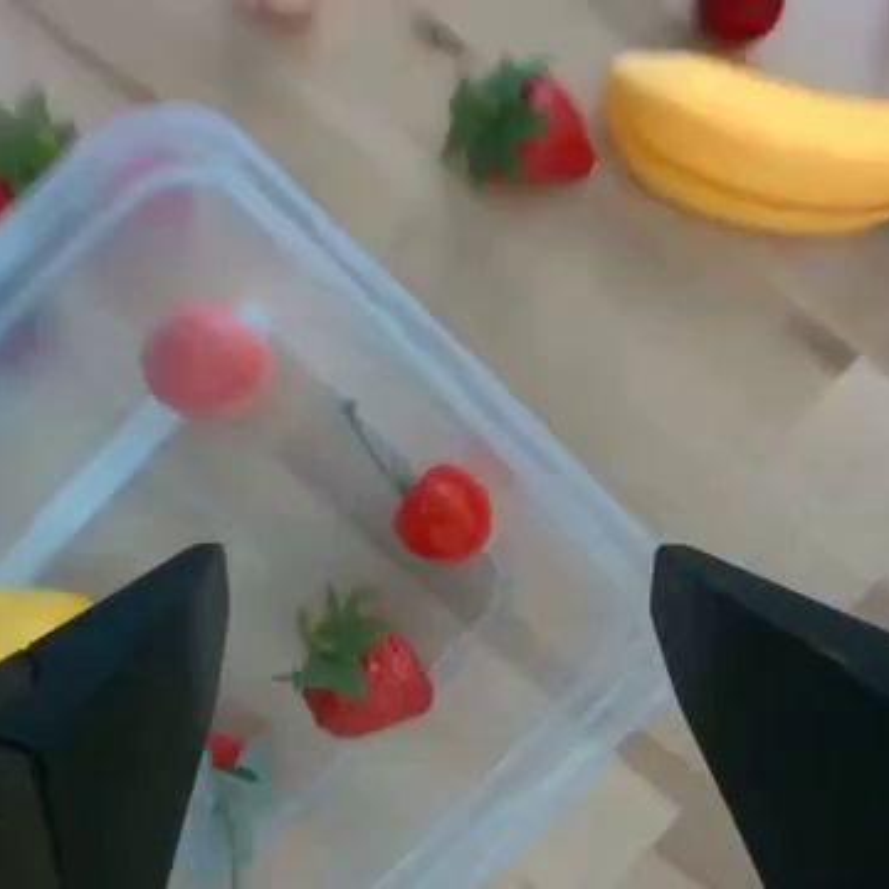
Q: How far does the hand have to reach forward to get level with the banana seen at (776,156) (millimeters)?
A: 120 mm
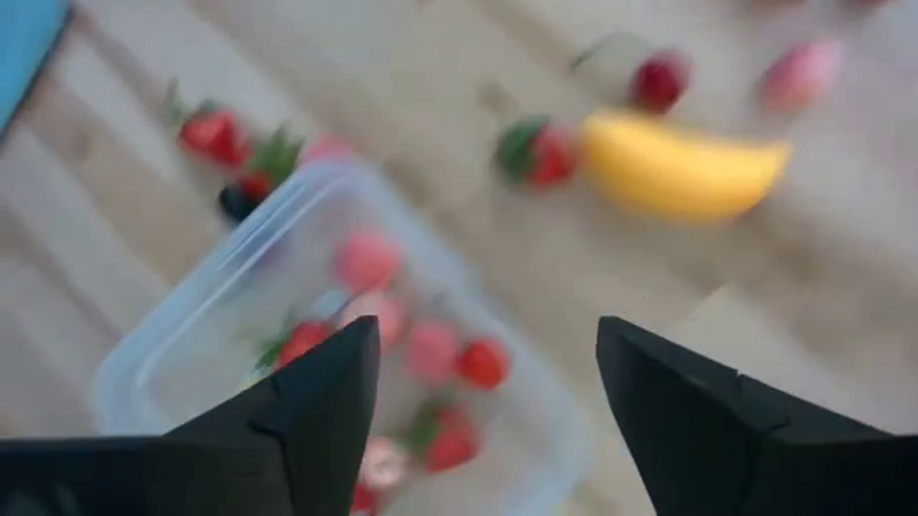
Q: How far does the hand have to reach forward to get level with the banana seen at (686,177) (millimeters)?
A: 116 mm
